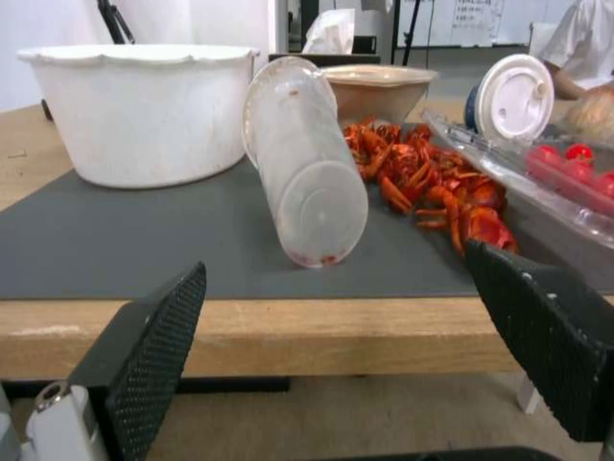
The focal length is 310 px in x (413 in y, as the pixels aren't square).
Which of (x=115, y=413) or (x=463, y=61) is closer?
(x=115, y=413)

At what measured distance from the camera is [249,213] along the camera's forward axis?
0.261m

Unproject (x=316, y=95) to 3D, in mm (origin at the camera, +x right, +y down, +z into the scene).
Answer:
(7, -80, 236)

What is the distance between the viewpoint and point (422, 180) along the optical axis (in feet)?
0.810

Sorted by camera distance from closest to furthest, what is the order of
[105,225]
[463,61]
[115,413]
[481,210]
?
[115,413] → [481,210] → [105,225] → [463,61]

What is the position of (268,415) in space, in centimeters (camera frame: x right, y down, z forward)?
(-12.6, 45.0, 103.3)

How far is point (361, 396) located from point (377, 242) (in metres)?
0.969

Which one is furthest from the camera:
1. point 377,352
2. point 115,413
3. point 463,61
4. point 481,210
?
point 463,61

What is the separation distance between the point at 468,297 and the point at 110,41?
0.822m

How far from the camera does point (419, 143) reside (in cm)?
29.9

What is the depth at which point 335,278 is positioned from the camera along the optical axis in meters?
0.193

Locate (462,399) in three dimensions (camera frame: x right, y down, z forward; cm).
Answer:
(54.5, 43.1, 108.6)

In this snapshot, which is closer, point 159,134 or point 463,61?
point 159,134

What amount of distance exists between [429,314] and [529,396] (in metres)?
1.178

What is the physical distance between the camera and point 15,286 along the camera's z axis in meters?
0.185

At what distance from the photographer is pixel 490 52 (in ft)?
8.588

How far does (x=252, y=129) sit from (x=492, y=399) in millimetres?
1197

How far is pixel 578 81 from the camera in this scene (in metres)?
1.620

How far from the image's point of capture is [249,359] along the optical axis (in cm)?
16.2

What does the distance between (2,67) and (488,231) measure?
0.992 metres

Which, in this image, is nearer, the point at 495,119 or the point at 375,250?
the point at 375,250

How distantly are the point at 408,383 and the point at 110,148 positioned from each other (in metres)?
1.114

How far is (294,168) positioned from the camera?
6.97 inches
